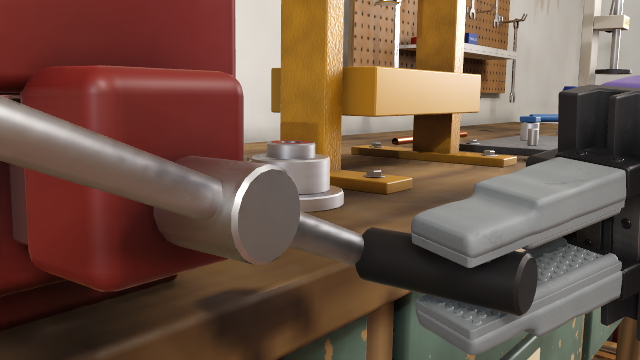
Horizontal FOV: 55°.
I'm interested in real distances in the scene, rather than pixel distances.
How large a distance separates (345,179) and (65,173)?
473mm

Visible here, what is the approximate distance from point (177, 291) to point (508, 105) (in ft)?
6.637

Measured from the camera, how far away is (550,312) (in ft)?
0.680

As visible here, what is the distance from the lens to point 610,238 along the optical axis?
240mm

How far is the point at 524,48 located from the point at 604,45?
0.735 metres

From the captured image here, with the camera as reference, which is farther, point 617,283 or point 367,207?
point 367,207

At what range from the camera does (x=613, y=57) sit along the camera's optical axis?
4.732ft

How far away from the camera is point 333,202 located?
494 millimetres

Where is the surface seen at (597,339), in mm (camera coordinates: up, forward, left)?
(-260, 1000, -452)

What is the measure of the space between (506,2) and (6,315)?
1.997 m

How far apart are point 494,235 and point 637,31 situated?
9.374ft

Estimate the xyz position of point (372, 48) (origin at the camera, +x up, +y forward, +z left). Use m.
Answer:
(0.298, 1.391, -0.119)

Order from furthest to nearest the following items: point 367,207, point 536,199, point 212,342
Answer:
point 367,207 → point 212,342 → point 536,199

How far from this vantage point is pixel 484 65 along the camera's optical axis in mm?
1897

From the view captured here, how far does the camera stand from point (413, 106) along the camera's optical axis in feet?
2.210

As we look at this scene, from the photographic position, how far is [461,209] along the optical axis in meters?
0.202

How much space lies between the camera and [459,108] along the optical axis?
2.517 feet

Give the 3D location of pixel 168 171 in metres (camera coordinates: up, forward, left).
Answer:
(0.002, 0.147, 0.036)

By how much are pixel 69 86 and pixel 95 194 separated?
3.0 centimetres

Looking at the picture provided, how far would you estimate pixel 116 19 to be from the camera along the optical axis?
203mm

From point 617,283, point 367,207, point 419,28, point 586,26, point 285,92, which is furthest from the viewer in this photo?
point 586,26

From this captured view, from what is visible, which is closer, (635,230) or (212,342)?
(635,230)

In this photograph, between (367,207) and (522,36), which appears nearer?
(367,207)
